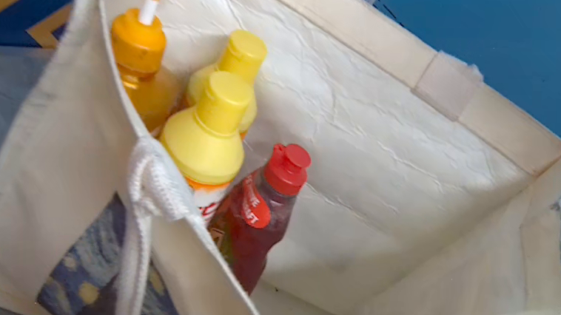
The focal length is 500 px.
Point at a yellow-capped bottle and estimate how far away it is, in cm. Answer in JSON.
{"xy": [199, 132], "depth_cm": 31.2}
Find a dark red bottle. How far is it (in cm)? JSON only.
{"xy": [253, 213], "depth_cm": 36.5}
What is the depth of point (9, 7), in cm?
56.8
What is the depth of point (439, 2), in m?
0.77
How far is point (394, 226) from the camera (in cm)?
42.7
